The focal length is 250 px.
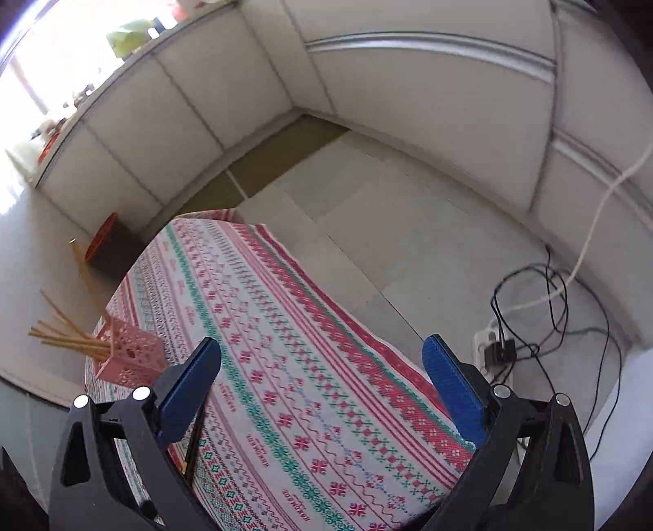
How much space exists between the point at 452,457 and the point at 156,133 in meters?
1.294

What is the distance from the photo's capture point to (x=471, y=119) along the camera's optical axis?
0.359 m

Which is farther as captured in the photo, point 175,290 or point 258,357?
point 175,290

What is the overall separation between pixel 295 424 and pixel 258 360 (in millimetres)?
82

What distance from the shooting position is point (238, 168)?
1.091 metres

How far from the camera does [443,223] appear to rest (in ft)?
1.820

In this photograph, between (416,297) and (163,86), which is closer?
(416,297)

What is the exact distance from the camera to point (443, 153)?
0.518 meters

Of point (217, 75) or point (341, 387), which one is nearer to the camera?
point (341, 387)

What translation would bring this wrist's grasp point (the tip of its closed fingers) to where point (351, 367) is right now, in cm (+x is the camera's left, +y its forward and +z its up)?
(-2.5, 8.7, -5.3)

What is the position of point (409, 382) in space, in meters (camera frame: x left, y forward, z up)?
(-0.079, 0.202, -0.102)

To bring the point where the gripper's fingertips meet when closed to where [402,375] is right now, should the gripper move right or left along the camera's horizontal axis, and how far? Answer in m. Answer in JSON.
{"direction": "right", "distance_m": 0.073}

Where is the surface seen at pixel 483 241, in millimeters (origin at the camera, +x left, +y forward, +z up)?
(-371, 491, 66)

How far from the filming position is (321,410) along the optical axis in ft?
0.670

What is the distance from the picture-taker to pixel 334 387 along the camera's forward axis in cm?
21.1

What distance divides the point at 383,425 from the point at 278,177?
0.900 meters

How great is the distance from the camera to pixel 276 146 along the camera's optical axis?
1.061m

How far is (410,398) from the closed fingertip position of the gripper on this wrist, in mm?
122

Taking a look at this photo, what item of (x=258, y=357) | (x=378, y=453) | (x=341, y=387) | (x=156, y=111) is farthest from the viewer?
(x=156, y=111)

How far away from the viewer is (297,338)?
0.250 metres

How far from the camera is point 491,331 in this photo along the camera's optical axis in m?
0.375

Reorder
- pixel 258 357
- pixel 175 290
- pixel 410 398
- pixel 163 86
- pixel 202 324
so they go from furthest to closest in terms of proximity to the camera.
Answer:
1. pixel 163 86
2. pixel 175 290
3. pixel 202 324
4. pixel 258 357
5. pixel 410 398

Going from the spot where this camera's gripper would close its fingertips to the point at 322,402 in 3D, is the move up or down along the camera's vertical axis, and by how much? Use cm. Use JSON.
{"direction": "down", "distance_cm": 8.4}

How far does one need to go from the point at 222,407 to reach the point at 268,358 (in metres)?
0.087

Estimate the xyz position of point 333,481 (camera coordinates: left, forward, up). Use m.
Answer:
(-0.010, 0.164, -0.187)

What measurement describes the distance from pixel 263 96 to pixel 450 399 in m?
1.265

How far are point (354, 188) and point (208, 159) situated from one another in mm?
765
